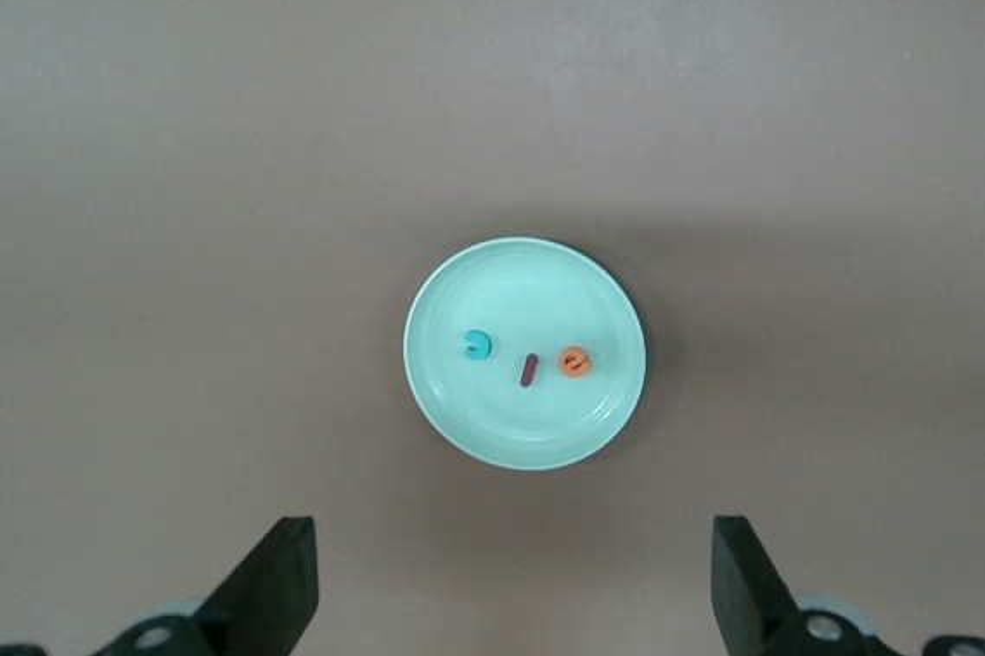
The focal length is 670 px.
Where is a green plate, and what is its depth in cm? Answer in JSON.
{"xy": [540, 300], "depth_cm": 54.7}
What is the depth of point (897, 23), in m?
0.478
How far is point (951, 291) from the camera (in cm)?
51.5
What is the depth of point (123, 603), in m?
0.674
